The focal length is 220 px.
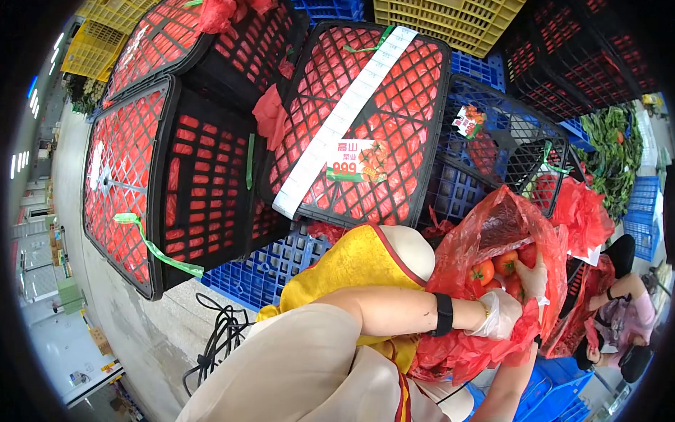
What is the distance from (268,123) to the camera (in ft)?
1.43

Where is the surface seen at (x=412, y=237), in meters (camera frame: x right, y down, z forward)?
(0.112, 0.040, 0.315)

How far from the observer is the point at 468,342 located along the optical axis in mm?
237

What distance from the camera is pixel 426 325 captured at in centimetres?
24.0

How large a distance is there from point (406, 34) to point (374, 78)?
0.524ft

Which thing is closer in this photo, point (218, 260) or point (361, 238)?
point (361, 238)

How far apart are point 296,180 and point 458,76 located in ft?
2.17

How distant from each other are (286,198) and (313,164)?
0.09 m

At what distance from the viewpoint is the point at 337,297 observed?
0.27 m

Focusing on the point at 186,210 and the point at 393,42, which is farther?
the point at 393,42

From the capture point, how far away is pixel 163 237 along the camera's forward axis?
0.798ft

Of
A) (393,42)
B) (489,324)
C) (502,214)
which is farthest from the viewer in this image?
(502,214)

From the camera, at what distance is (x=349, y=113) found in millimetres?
422

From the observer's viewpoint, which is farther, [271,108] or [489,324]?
[271,108]

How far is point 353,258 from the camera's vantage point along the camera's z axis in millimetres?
325

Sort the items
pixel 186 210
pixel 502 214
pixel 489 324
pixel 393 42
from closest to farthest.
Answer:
pixel 489 324, pixel 186 210, pixel 393 42, pixel 502 214

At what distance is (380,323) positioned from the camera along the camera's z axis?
246 millimetres

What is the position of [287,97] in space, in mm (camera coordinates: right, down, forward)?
(-112, -250, 434)

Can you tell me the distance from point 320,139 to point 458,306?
0.39m

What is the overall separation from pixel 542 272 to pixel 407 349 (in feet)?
1.15

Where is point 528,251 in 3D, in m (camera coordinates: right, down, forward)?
(0.466, 0.097, 0.384)

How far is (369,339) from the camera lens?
1.229 ft

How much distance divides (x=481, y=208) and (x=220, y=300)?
120.5 cm
